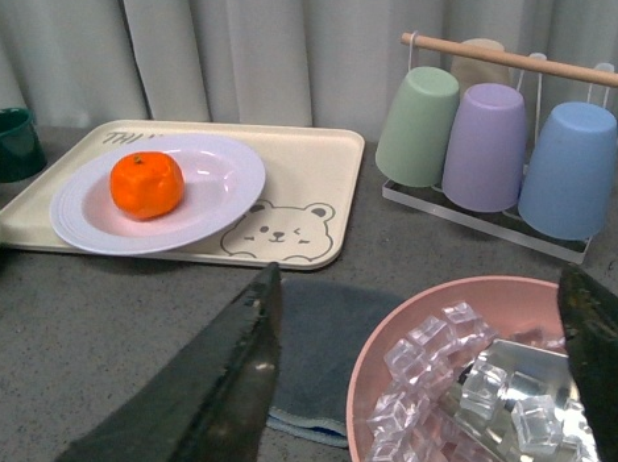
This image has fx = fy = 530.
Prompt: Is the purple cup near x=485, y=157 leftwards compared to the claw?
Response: No.

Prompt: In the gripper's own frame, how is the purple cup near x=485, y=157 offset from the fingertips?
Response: Right: 9.8 cm, down: 16.8 cm, forward: 33.6 cm.

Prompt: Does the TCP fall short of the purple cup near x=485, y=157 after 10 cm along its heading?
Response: Yes.

